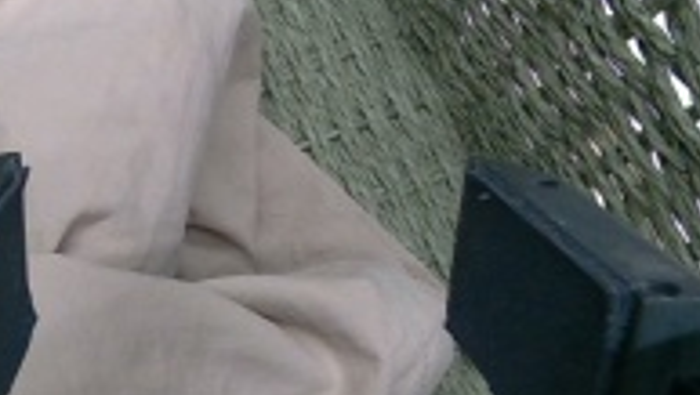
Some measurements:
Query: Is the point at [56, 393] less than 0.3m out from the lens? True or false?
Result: true
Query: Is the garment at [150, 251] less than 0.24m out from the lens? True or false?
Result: true
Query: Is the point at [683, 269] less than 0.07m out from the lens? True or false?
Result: false
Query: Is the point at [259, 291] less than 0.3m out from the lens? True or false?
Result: true
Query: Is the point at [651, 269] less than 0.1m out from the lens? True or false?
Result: true
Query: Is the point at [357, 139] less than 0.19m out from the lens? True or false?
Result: false
